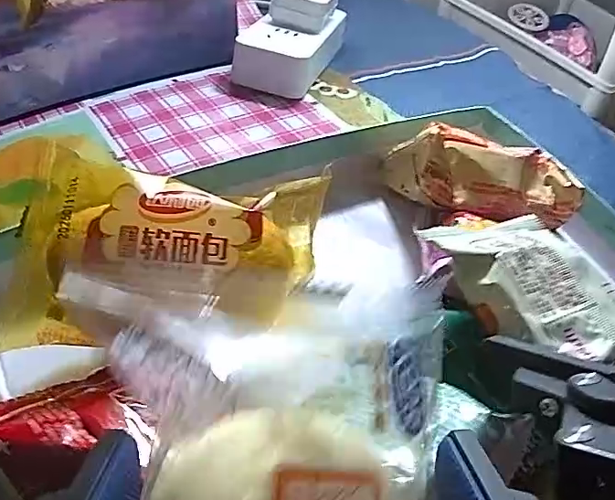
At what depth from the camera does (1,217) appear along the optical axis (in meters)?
0.24

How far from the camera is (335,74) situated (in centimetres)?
38.3

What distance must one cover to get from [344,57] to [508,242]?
0.26 metres

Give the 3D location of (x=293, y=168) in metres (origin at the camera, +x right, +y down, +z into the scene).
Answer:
(-0.006, -0.038, 0.262)

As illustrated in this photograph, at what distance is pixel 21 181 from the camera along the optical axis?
0.852ft

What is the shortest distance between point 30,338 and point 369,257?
0.15 meters

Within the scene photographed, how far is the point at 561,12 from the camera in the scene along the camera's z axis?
2.470ft

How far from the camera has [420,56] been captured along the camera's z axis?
431 millimetres

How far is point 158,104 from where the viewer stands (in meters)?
0.32

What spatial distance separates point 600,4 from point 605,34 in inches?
2.07

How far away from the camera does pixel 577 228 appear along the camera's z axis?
0.29m

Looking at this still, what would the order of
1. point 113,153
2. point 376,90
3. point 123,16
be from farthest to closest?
point 376,90 > point 123,16 > point 113,153

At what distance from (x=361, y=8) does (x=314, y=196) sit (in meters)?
0.38

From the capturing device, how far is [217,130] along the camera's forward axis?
312 millimetres

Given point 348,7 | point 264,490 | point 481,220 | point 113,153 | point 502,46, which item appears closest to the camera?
point 264,490

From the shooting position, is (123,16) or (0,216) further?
(123,16)

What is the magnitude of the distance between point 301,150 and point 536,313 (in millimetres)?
136

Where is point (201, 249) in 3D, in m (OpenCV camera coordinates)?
(-0.029, 0.000, 0.153)

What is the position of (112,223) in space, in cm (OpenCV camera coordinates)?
(-5.3, -0.8, 14.9)

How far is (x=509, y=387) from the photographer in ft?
0.50

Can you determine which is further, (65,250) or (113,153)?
(113,153)

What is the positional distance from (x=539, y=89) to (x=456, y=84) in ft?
0.28

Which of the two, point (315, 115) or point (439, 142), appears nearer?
point (439, 142)
